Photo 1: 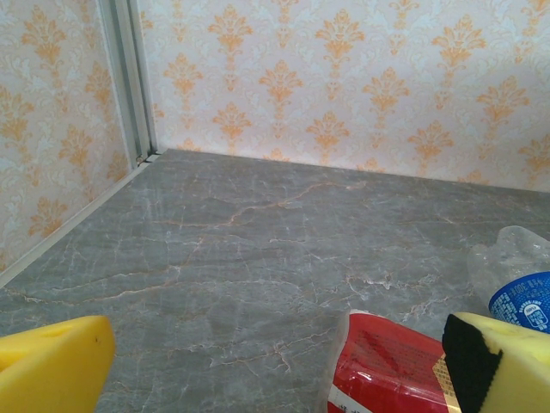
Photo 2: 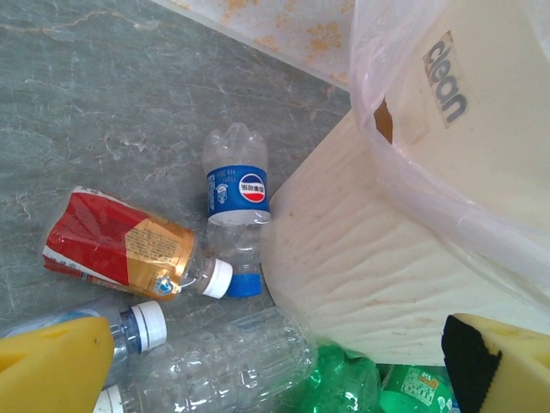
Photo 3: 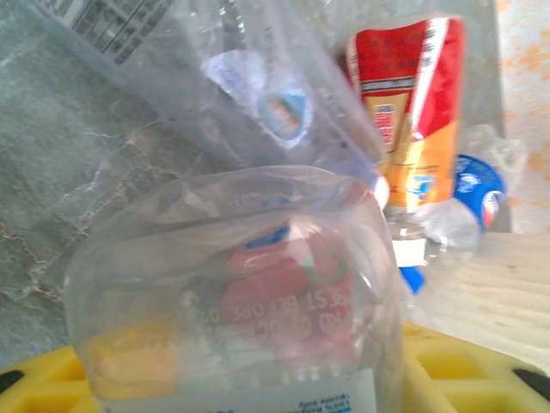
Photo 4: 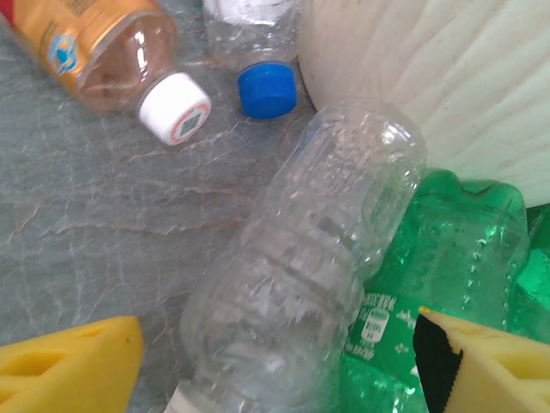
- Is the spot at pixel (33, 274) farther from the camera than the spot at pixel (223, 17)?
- No.
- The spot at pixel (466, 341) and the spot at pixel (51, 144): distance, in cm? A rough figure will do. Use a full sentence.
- The 3D distance between the spot at pixel (466, 341) and the spot at pixel (51, 144) comes to 19cm.
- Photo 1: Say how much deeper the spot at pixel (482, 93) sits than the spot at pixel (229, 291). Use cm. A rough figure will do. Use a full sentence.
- The range offset of the spot at pixel (482, 93) beyond the spot at pixel (229, 291) is 16cm.
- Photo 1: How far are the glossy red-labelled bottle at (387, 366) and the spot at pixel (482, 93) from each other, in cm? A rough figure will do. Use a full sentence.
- The glossy red-labelled bottle at (387, 366) and the spot at pixel (482, 93) sit about 41cm from each other.
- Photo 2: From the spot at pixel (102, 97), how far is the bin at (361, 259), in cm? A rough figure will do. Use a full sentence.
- The distance separating the spot at pixel (102, 97) and the bin at (361, 259) is roughly 29cm.
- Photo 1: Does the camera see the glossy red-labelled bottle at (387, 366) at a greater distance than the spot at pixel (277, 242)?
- No.
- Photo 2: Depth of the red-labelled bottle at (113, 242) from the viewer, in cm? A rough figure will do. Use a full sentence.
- Measured from the camera, the red-labelled bottle at (113, 242) is 22cm away.
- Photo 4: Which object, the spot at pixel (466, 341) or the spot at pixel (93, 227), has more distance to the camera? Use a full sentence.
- Ranking the spot at pixel (466, 341) and the spot at pixel (93, 227) by depth, the farther comes out as the spot at pixel (93, 227).
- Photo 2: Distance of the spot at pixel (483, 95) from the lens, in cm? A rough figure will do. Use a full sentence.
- The depth of the spot at pixel (483, 95) is 14cm.
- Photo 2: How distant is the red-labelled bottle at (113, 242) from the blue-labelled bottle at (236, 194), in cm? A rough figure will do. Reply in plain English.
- Straight-line distance, the blue-labelled bottle at (236, 194) to the red-labelled bottle at (113, 242): 11cm.
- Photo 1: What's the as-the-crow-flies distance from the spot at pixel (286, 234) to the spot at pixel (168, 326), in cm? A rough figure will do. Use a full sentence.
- Going straight from the spot at pixel (286, 234) to the spot at pixel (168, 326) covers 14cm.
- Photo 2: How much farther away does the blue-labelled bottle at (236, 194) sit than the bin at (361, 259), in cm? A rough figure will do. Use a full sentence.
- With the bin at (361, 259) set to zero depth, the blue-labelled bottle at (236, 194) sits at 8cm.
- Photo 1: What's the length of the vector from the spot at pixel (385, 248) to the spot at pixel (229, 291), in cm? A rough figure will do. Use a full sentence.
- distance from the spot at pixel (385, 248) to the spot at pixel (229, 291) is roughly 15cm
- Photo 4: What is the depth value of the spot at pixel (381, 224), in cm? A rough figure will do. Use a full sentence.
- Measured from the camera, the spot at pixel (381, 224) is 14cm away.
